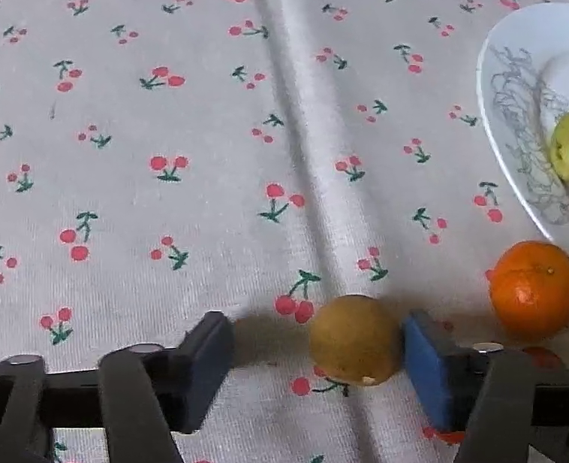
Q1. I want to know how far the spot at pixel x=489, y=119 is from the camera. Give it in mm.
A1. 207 mm

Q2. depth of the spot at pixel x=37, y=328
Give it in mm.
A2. 163 mm

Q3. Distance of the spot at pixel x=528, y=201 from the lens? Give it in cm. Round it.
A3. 19 cm

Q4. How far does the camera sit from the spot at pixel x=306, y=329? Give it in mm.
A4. 175 mm

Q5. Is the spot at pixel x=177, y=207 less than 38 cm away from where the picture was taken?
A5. yes

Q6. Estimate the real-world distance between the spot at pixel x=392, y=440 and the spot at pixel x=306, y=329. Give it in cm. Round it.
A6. 4 cm

